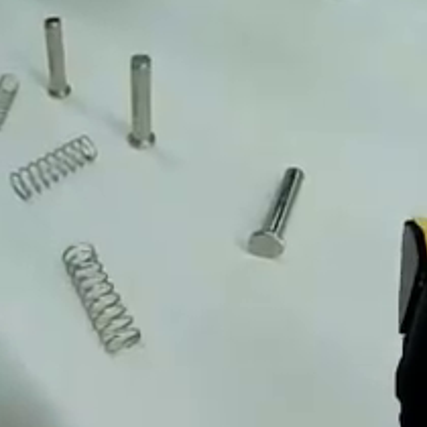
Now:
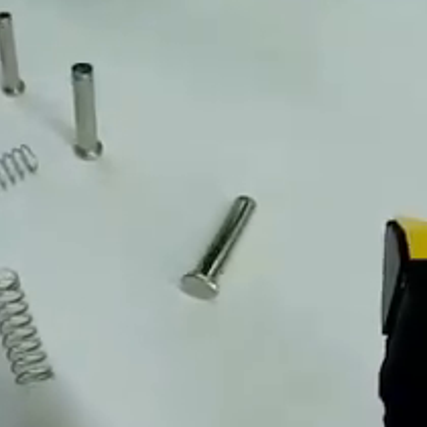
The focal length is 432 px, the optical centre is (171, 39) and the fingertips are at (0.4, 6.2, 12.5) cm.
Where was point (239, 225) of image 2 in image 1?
[292, 192]
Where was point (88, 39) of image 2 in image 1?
[124, 48]
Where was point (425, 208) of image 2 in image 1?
out of view
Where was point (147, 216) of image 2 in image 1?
[205, 192]
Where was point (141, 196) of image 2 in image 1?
[197, 176]
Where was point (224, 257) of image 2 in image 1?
[284, 219]
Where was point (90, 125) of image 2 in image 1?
[145, 115]
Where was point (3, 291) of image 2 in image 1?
[81, 264]
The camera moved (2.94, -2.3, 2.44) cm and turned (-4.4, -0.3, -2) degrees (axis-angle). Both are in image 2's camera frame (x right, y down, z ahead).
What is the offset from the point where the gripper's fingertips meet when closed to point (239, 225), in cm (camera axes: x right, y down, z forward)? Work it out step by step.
Same point in image 1: (292, 192)
Lens distortion: noticeable, but triangulation still works here
Corrected for the turn = (292, 192) rotated by (4.4, 0.3, 2) degrees = (287, 160)
Shift in y = 160 - 225 = -65 px
Pixels from centre = 160 - 39 = 121 px
Depth = (focal length × move down - pixels from centre × move ahead) / shift = (432 × (-2.3) - 121 × 2.44) / (-65) = (-993.6 - 295.24) / (-65) = -1288.84 / (-65) = 19.8 cm
Right of the camera ≈ 3.3 cm
Down from the camera ≈ 9.2 cm
From the fingertips = (right, down, depth) - fingertips = (3.3, 9.2, 19.8) - (0.4, 6.2, 12.5) = (2.9, 3.0, 7.3) cm
If I closed now, would that point be between the fingertips? no
